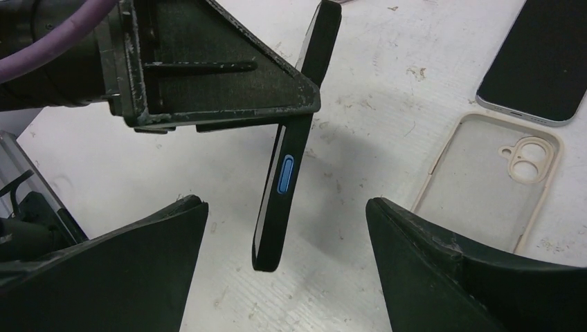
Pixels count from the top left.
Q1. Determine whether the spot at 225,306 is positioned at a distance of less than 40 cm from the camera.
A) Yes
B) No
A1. A

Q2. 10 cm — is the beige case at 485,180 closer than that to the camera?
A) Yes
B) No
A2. B

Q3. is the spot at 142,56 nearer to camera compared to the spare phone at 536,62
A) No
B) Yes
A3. B

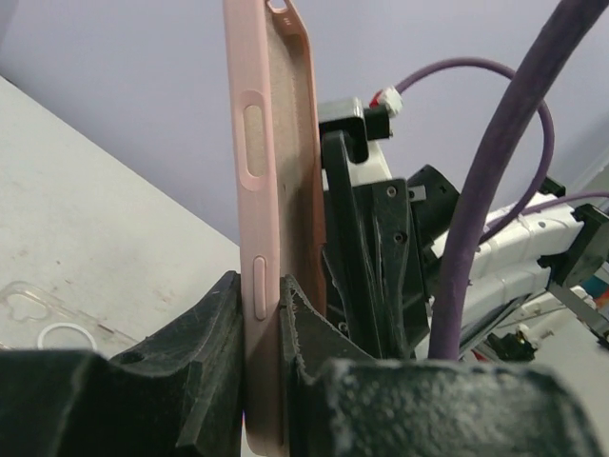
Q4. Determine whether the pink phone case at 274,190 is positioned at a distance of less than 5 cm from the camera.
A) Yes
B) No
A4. B

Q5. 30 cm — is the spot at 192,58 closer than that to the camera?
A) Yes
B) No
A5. B

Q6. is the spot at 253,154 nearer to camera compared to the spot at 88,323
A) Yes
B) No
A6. A

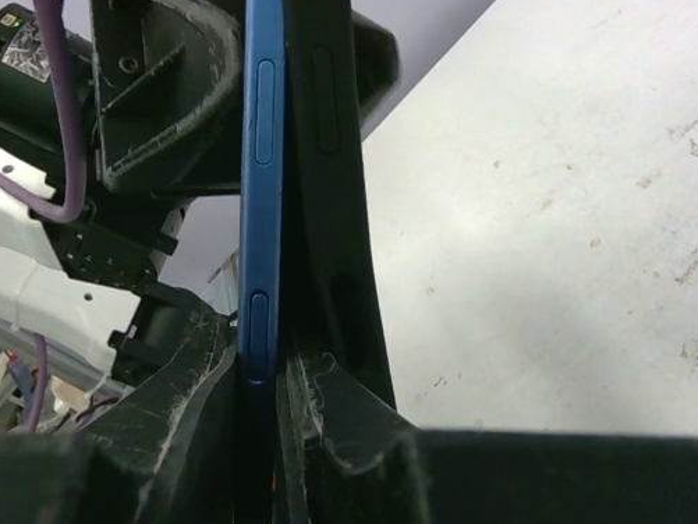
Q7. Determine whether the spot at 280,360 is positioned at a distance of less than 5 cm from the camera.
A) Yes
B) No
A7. B

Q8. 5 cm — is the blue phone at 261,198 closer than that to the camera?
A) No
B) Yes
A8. A

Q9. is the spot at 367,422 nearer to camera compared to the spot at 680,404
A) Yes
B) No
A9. A

